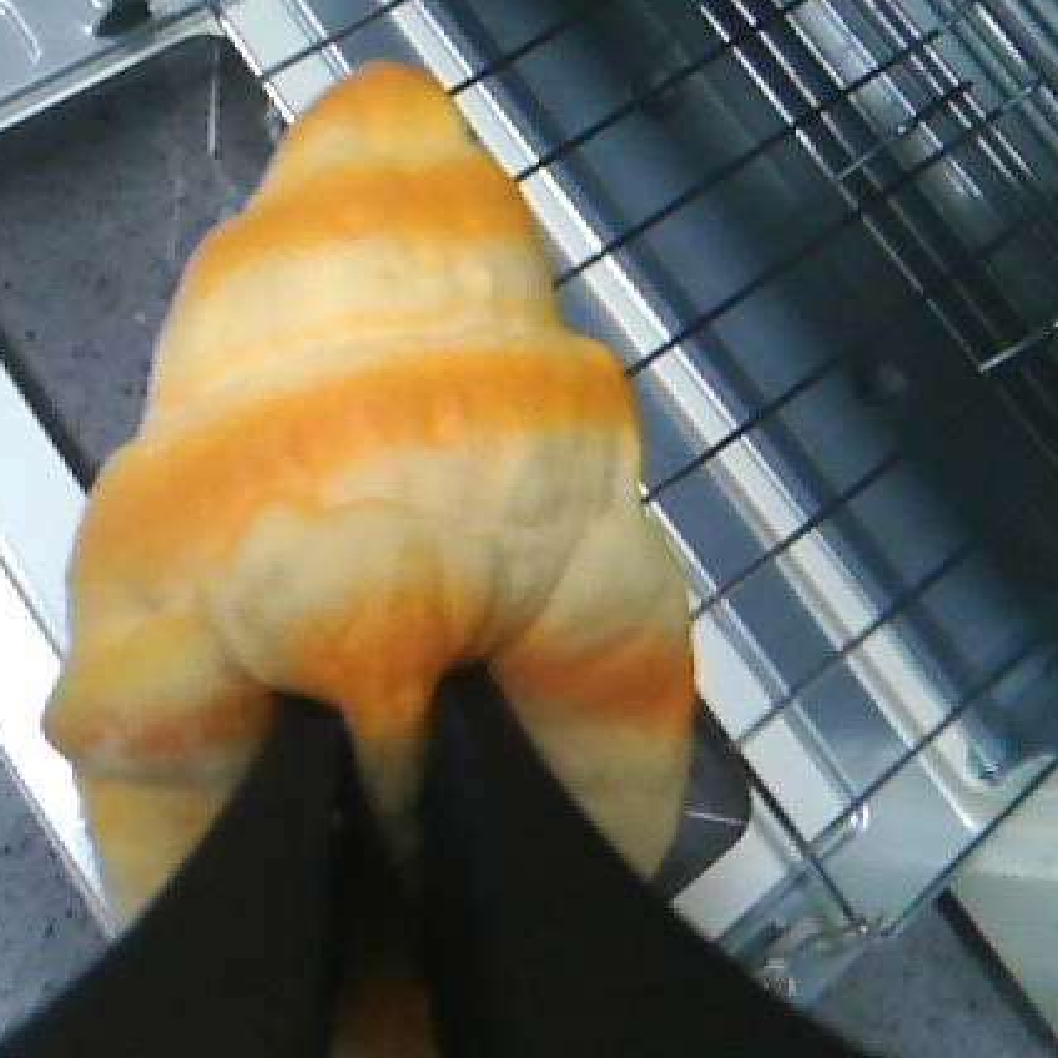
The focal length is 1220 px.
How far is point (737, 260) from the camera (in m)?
0.309
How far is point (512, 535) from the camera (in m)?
0.112
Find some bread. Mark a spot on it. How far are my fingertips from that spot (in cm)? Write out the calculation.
Where the fingertips would meet: at (400, 764), depth ~ 11.7 cm
Bread: at (370, 490), depth ~ 10.8 cm
Forward = object depth - fingertip depth = 10.8 - 11.7 = -0.9 cm
Right of the fingertips ~ -0.3 cm
Down from the fingertips ~ -2.7 cm
Total distance = sqrt(forward**2 + right**2 + down**2) = sqrt((-0.9)**2 + (-0.3)**2 + (-2.7)**2) = 2.9 cm
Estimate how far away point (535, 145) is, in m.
0.299
